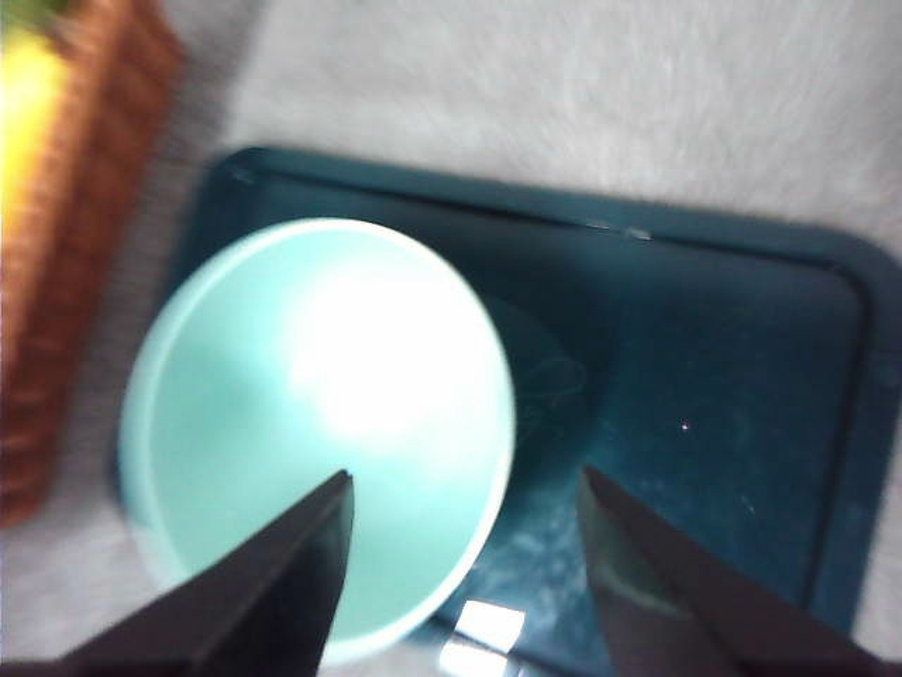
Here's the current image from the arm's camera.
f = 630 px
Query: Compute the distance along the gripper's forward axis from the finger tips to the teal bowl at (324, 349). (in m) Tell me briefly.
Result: Around 0.112 m to go.
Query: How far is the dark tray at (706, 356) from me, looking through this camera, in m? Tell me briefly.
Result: Estimated at 0.202 m.
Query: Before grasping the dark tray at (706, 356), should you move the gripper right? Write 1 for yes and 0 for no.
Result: 1
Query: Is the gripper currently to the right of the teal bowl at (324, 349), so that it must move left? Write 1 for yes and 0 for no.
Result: 1
